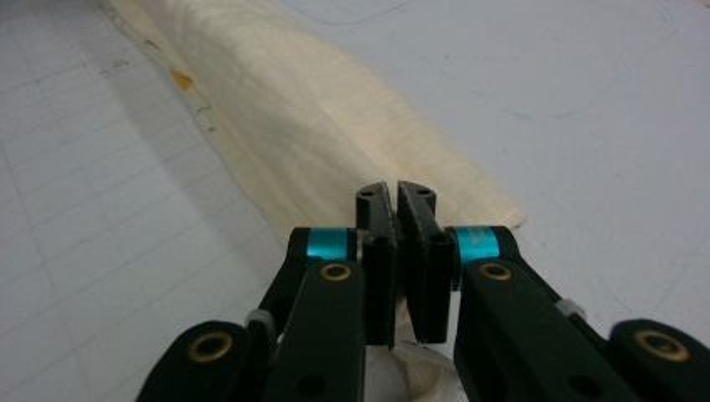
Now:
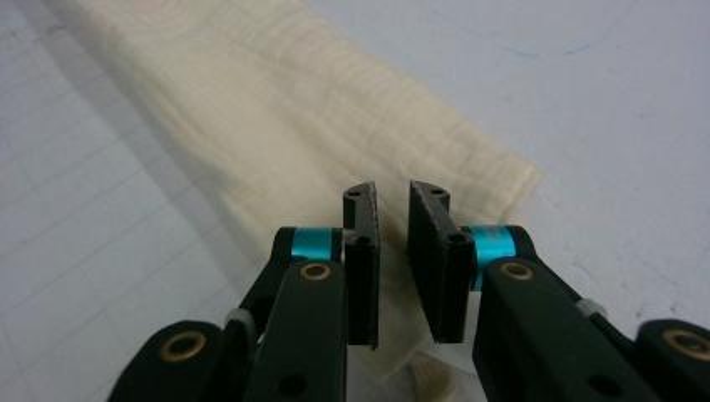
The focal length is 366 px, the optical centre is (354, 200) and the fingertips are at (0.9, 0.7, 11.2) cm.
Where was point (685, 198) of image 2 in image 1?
[652, 246]
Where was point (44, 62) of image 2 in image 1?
[108, 91]
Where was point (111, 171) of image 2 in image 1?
[161, 186]
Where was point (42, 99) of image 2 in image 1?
[106, 121]
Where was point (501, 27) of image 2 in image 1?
[502, 91]
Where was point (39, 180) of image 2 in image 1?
[98, 189]
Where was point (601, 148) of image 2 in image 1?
[583, 199]
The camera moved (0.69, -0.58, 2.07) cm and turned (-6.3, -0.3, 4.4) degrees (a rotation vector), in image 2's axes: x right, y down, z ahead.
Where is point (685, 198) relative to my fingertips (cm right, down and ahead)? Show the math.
In image 1: (652, 246)
Lens distortion: small
With the camera's turn undone = (652, 246) rotated by (6.3, 0.3, -4.4) degrees = (655, 183)
Disparity in x = 655 − 685 = -30 px
Pixels from centre = 655 − 354 = 301 px
Depth = (focal length × move right − pixels from centre × move ahead) / disparity = (366 × 0.69 − 301 × 2.07) / (-30) = (252.54 − 623.07) / (-30) = -370.53 / (-30) = 12.4 cm
Right of the camera ≈ 11.4 cm
Down from the camera ≈ -0.1 cm
Offset = (right, down, depth) − fingertips = (11.4, -0.1, 12.4) − (0.9, 0.7, 11.2) = (10.5, -0.8, 1.2) cm
Between the fingers? no
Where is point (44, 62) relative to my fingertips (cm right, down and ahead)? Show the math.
In image 1: (108, 91)
Lens distortion: small
With the camera's turn undone = (108, 91) rotated by (6.3, 0.3, -4.4) degrees = (92, 66)
Disparity in x = 92 − 44 = 48 px
Pixels from centre = 92 − 354 = -262 px
Depth = (focal length × move right − pixels from centre × move ahead) / disparity = (366 × 0.69 − (-262) × 2.07) / 48 = (252.54 − (-542.34)) / 48 = 794.88 / 48 = 16.6 cm
Right of the camera = (x − centre x) × depth / focal length = (44 − 354) × 16.6 / 366 = -14.1 cm
Down from the camera = (y − centre y) × depth / focal length = (62 − 200) × 16.6 / 366 = -6.3 cm
Offset = (right, down, depth) − fingertips = (-14.1, -6.3, 16.6) − (0.9, 0.7, 11.2) = (-15.0, -7.0, 5.4) cm
Between the fingers? no
